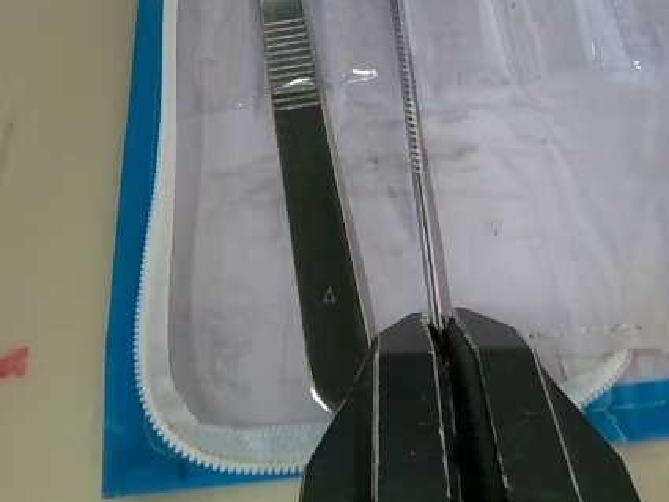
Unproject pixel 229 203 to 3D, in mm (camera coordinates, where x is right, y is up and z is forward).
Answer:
(-19, 9, 116)

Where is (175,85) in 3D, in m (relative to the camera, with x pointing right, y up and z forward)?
(-0.031, 0.033, 0.128)

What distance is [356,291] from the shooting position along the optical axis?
0.109m

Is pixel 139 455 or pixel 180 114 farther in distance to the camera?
pixel 180 114

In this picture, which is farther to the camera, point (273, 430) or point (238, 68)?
point (238, 68)

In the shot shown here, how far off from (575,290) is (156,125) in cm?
8.7

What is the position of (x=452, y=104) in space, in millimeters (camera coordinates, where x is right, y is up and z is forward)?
(24, 29, 125)

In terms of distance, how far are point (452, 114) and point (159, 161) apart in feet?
0.188

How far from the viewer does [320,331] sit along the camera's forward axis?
0.106m

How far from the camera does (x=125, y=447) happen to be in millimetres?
101

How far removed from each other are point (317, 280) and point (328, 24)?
0.059m

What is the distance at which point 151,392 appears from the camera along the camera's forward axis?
101 millimetres

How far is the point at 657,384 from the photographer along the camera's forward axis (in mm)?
97

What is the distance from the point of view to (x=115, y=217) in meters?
0.122

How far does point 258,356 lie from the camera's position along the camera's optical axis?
0.104 meters

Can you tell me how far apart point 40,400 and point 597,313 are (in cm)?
9.7

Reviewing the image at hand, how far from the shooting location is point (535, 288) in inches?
4.21

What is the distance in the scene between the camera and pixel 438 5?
5.35 inches

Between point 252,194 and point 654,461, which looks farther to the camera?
point 252,194

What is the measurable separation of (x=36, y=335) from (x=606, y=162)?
0.110 meters

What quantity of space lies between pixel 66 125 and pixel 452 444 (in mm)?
106
